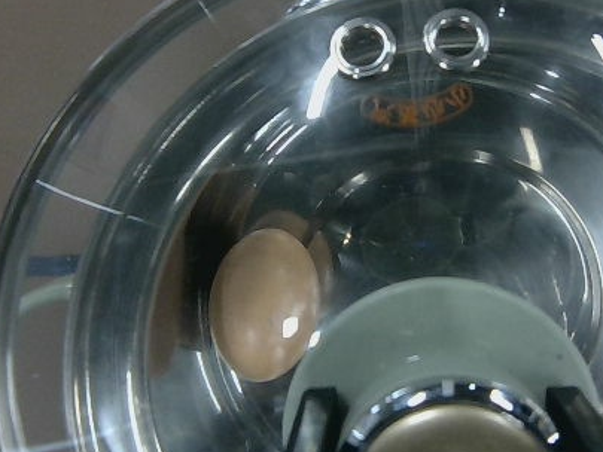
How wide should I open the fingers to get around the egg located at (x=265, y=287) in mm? 42
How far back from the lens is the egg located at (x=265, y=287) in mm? 256
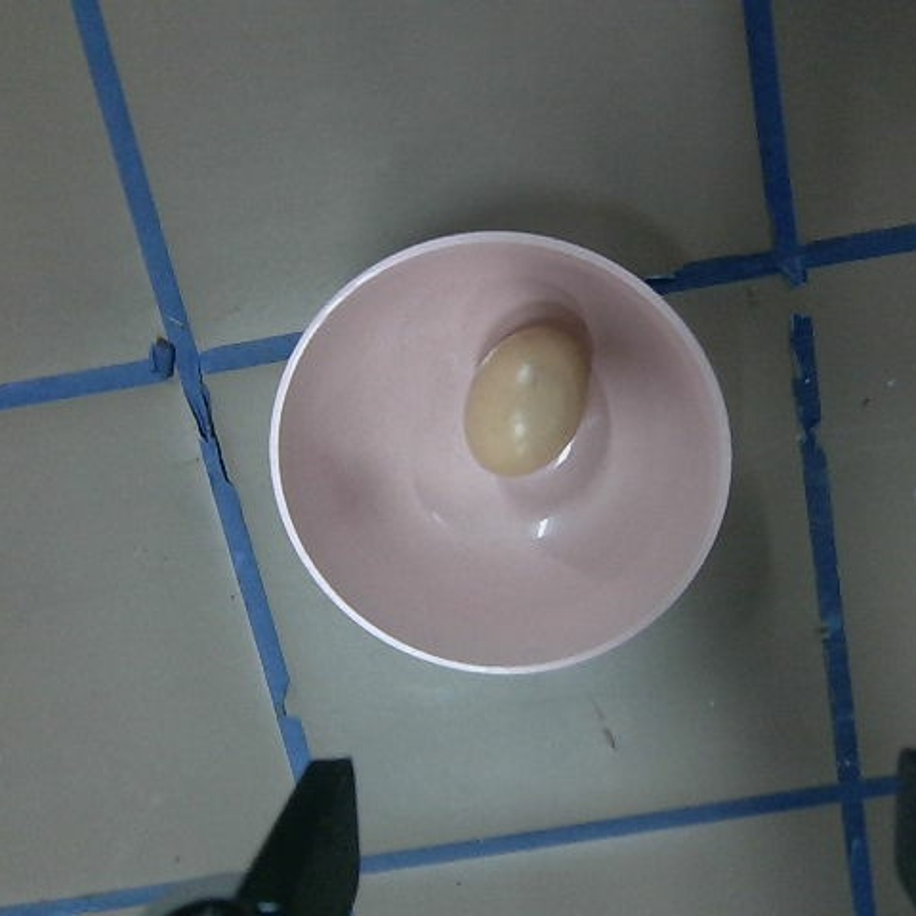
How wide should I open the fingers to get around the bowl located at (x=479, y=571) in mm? 146
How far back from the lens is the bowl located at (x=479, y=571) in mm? 316
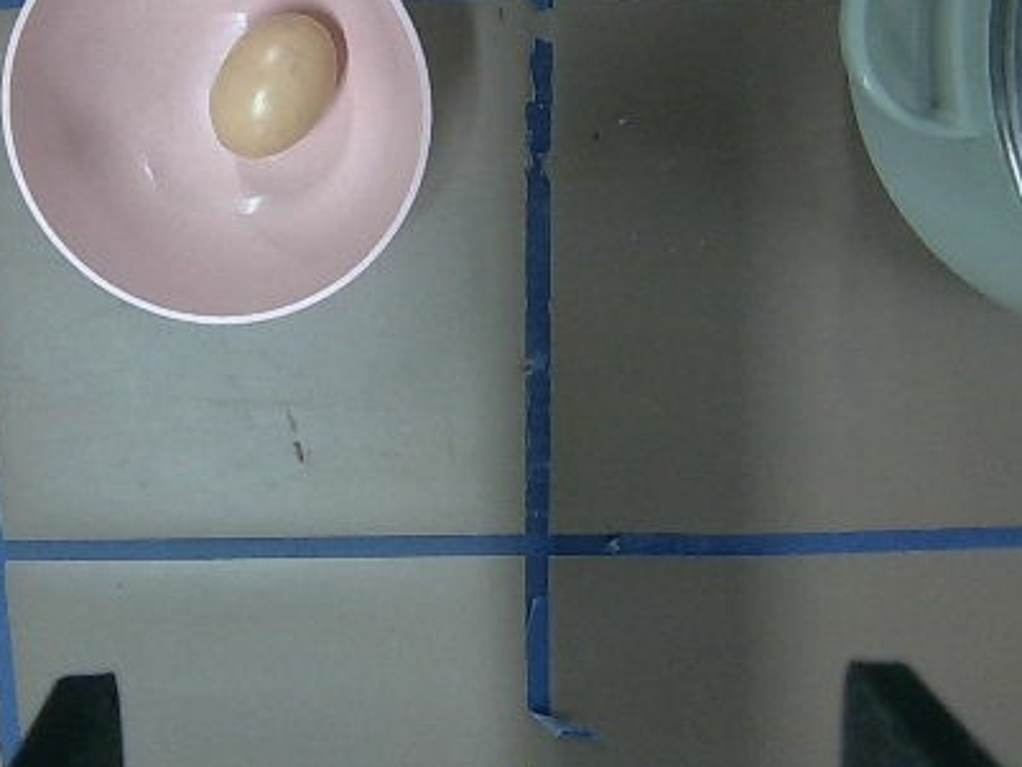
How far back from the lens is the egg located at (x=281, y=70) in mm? 434
